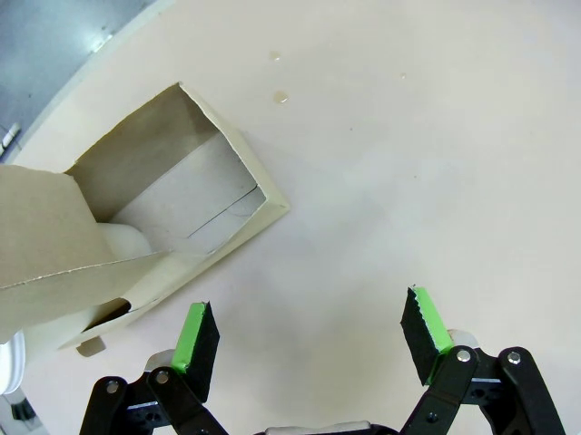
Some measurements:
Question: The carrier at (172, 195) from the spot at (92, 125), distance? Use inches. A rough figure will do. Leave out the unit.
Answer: 5

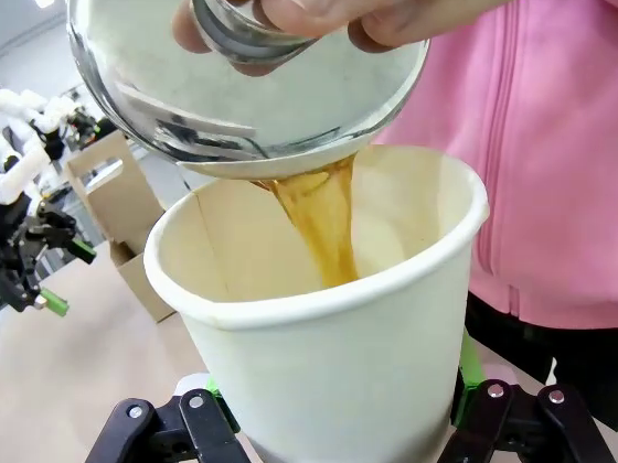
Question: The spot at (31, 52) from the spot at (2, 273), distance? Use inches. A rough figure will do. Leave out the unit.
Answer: 228

